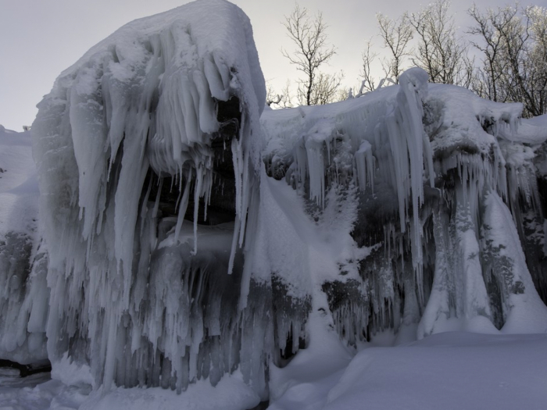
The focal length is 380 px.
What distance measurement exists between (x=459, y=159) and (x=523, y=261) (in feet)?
4.90

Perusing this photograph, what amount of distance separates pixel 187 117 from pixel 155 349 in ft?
8.53

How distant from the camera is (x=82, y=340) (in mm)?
5593

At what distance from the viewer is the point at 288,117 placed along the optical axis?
6237 mm

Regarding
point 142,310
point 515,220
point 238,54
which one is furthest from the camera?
point 515,220

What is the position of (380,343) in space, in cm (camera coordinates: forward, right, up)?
(506, 148, -190)

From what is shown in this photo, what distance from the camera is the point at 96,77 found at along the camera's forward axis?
391cm

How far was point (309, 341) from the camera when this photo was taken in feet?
15.6

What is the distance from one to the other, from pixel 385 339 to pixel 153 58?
14.7 feet

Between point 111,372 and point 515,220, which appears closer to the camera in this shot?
point 111,372

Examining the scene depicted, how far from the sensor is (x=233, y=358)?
4.47m

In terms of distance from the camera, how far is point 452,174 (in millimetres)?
4944

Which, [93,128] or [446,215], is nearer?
[93,128]

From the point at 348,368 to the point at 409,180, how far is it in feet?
9.31

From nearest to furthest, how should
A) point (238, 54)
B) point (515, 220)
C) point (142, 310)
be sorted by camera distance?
point (238, 54)
point (142, 310)
point (515, 220)

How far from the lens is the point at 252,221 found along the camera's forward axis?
436cm

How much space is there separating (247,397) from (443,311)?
2.57 m

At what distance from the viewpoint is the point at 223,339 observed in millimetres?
4478

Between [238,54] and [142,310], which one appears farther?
[142,310]

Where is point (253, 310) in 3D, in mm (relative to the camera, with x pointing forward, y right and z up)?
(4607, -232, -1283)

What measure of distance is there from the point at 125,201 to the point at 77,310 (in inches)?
94.3

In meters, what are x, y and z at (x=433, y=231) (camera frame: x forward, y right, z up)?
(5.05, 2.22, -0.37)

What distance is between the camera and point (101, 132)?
3831mm
